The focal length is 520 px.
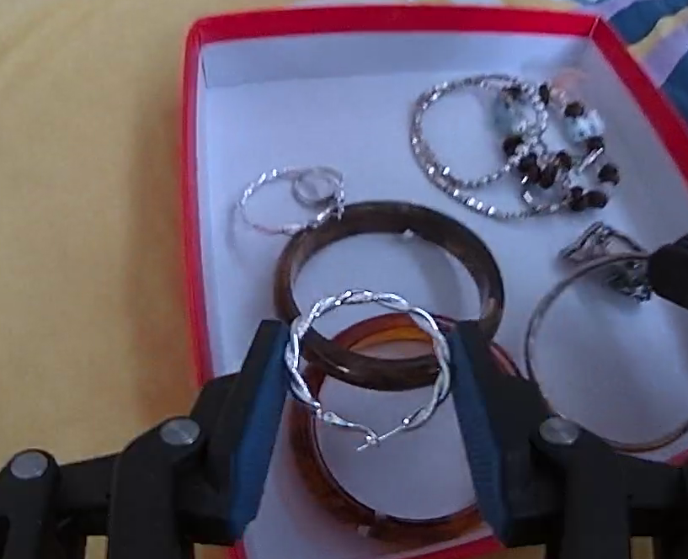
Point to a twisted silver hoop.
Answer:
(370, 364)

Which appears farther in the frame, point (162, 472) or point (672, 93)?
point (672, 93)

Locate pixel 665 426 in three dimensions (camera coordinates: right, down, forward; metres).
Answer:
(0.117, 0.059, 0.161)

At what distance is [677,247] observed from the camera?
14.7cm

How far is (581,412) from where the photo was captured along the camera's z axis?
163mm

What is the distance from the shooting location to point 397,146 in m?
0.210

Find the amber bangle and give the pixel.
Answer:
(386, 509)

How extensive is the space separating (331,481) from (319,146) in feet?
0.426

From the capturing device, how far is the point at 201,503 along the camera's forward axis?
0.072 meters

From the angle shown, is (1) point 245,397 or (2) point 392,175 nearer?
(1) point 245,397

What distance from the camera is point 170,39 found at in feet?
0.752

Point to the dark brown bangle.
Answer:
(386,260)

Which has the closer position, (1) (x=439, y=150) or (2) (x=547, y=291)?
(2) (x=547, y=291)

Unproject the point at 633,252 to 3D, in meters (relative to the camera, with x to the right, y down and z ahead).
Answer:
(0.113, -0.007, 0.181)

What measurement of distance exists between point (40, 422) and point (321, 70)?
0.184 meters

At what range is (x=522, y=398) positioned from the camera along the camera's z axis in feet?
0.288

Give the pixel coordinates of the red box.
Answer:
[194,172]

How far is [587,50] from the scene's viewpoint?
0.229 meters

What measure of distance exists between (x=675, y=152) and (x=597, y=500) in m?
0.191

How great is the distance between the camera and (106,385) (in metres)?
0.155

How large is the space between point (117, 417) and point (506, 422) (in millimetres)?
121
